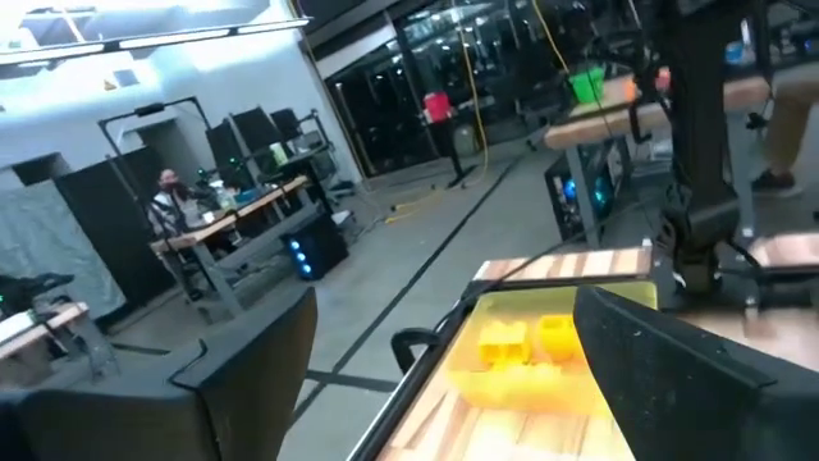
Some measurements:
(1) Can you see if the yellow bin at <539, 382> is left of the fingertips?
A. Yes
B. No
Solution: B
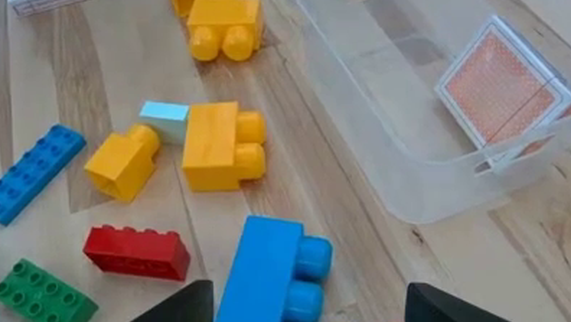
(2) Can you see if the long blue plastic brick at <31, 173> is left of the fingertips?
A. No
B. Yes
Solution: B
